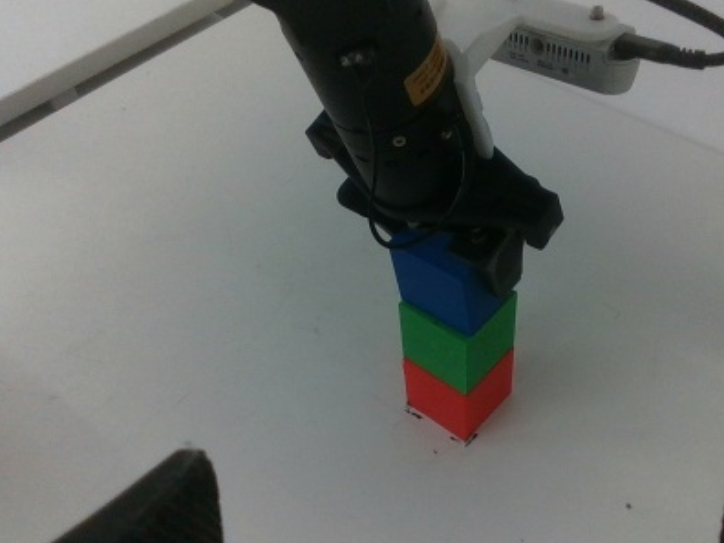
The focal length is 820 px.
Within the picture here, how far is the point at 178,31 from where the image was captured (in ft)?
3.067

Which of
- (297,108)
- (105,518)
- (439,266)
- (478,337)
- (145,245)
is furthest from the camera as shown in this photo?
(297,108)

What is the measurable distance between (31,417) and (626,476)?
15.02 inches

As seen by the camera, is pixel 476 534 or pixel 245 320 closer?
pixel 476 534

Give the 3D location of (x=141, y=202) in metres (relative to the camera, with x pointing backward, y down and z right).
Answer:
(-0.699, -0.057, -0.181)

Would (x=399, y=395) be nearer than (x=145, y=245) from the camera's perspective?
Yes

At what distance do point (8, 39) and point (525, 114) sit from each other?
21.10 inches

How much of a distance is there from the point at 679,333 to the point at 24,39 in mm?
708

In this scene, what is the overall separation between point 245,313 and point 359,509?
0.591ft

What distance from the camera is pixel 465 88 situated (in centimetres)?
33.6

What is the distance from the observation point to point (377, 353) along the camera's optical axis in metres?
0.569

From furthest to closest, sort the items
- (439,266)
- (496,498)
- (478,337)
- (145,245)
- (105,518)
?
1. (145,245)
2. (496,498)
3. (478,337)
4. (439,266)
5. (105,518)

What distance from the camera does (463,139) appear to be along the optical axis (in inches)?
13.86

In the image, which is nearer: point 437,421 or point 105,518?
point 105,518

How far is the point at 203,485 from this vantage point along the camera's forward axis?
4.34 inches

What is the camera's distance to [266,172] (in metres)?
0.717

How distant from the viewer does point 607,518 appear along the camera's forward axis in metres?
0.472

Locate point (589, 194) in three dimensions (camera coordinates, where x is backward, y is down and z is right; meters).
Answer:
(-0.675, -0.064, 0.188)

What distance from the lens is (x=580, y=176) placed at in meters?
0.693

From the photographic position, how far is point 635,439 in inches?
20.01

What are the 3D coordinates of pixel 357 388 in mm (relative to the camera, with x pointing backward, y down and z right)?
(-550, 78, -3)

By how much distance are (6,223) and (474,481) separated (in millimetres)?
436

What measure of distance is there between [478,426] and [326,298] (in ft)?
0.509
